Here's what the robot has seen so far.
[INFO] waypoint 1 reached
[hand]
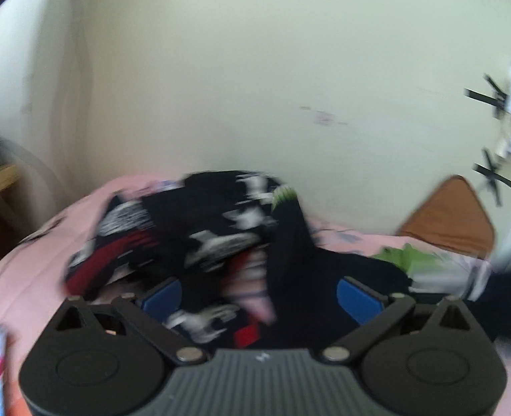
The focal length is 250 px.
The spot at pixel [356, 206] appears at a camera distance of 490mm.
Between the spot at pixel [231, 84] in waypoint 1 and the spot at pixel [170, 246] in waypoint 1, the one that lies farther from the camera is the spot at pixel [231, 84] in waypoint 1.
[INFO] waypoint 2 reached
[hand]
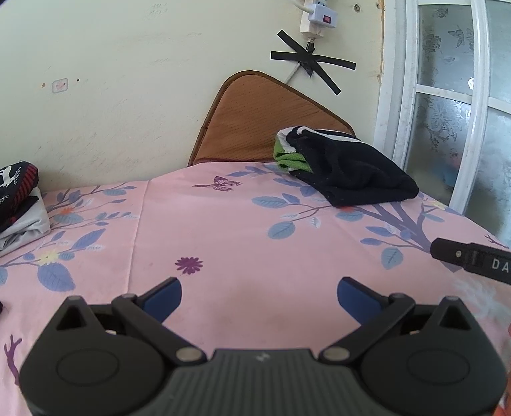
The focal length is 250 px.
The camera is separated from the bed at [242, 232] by 266mm.
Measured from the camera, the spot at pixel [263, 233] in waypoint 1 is 299mm away.
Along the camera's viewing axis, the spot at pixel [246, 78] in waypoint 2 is 429mm out.
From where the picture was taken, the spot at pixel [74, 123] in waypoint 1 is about 465mm away.
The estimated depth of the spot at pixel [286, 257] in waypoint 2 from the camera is 230mm.
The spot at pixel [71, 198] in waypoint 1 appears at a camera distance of 528mm.
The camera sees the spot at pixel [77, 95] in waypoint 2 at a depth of 327mm.
